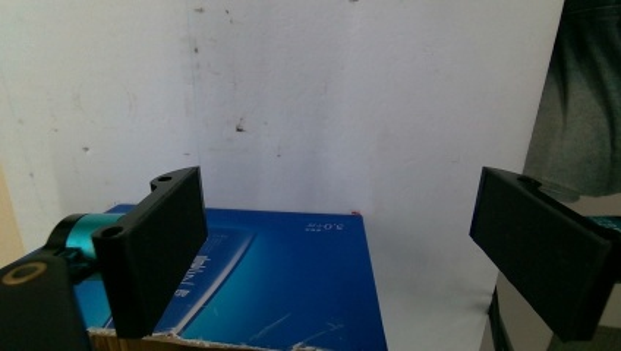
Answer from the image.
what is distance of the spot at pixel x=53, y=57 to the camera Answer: Its depth is about 28.6 cm.
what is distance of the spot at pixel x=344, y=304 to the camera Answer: Its depth is about 18.9 cm.
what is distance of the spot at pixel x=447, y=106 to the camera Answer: Its depth is about 27.7 cm.
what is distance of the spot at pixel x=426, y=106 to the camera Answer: Its depth is about 27.8 cm.
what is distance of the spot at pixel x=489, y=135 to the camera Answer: Its depth is about 28.2 cm.
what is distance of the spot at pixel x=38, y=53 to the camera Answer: Its depth is about 28.6 cm.
